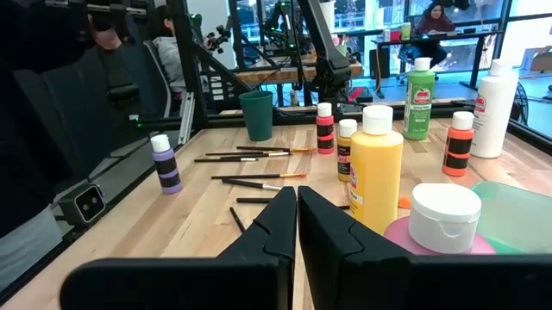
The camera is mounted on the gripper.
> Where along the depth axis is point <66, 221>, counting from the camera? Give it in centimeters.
40.5
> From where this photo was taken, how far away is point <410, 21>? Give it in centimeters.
355.4
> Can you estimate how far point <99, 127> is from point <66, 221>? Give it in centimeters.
253.6
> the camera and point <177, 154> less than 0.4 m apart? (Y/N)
N
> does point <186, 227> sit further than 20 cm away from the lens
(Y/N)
Y
